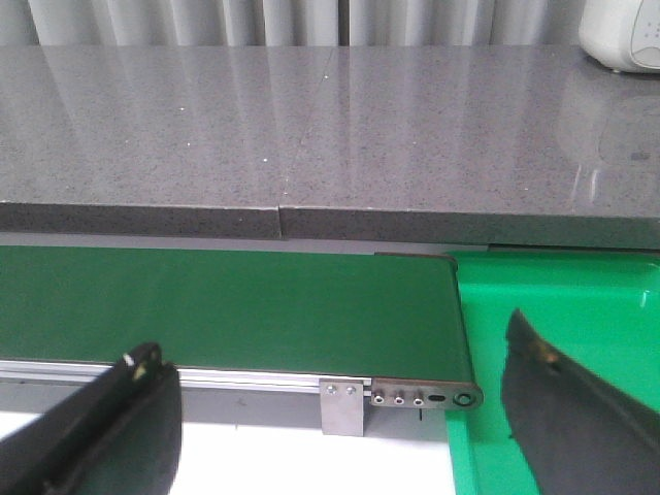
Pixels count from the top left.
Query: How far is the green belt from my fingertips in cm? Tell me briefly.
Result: Approximately 34 cm.
